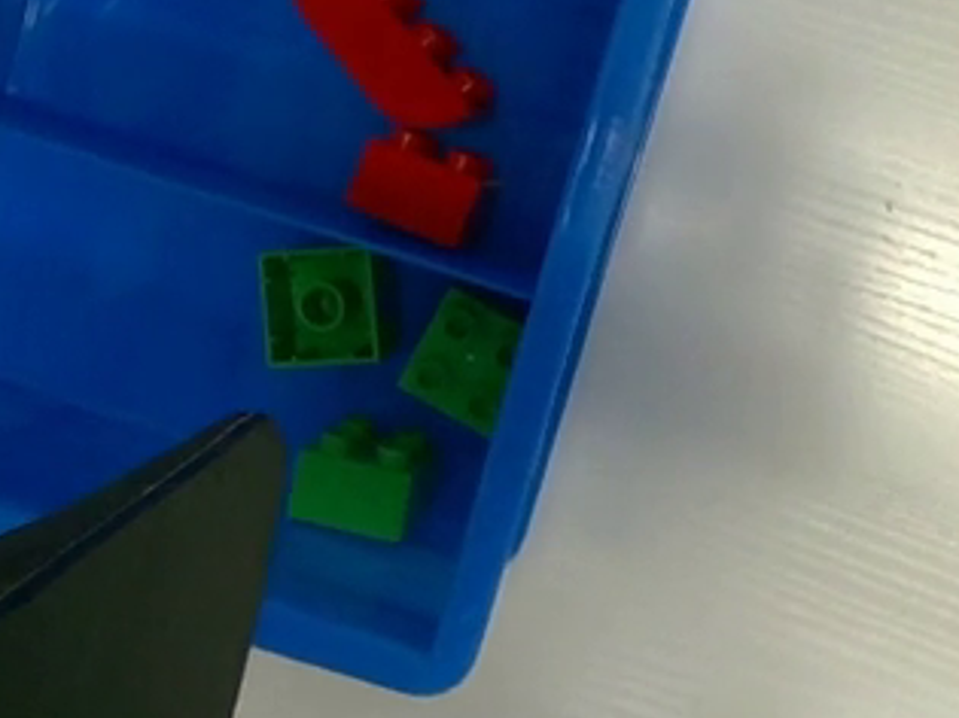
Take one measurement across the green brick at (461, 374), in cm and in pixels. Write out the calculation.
True size ≈ 3.1 cm
Endpoints: (441, 412), (496, 310)
Size in the image = √((496 − 441)² + (412 − 310)²) = 116 px
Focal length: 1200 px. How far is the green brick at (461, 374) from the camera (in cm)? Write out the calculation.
Distance from the camera = focal length × true size ÷ size in the image = 1200 × 3.1 ÷ 116 = 32.1 cm
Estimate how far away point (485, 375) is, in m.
0.322
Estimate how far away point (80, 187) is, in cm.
34.8
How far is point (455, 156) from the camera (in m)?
0.311
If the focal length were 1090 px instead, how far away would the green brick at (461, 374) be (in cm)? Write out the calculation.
Distance from the camera = focal length × true size ÷ size in the image = 1090 × 3.1 ÷ 116 = 29.1 cm
